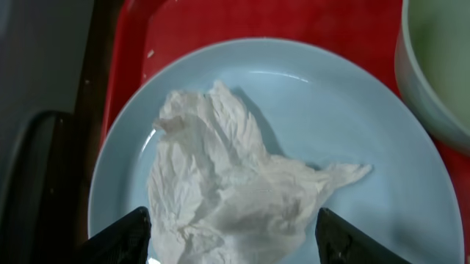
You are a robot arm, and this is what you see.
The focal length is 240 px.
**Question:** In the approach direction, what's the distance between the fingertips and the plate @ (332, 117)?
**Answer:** Approximately 1.9 in.

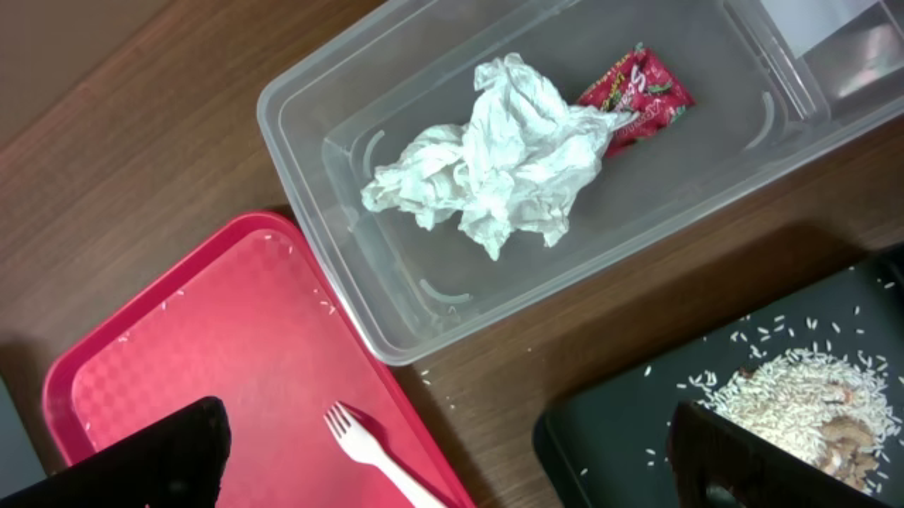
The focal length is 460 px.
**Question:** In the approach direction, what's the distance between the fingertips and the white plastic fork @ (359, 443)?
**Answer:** Approximately 7.5 in.

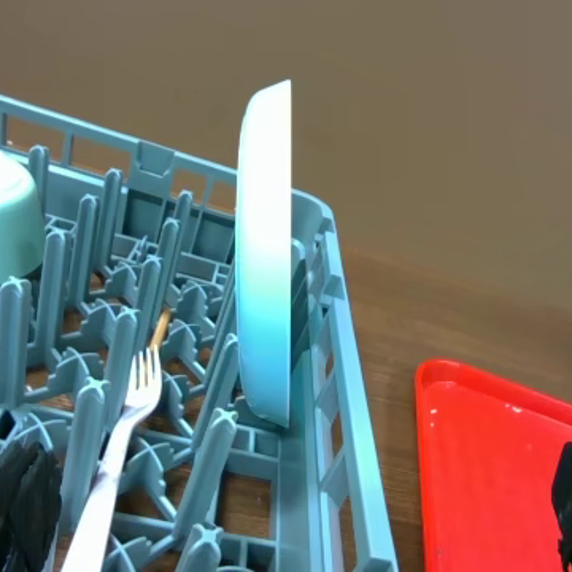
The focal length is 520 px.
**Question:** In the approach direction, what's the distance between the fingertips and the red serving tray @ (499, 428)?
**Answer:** Approximately 10.1 in.

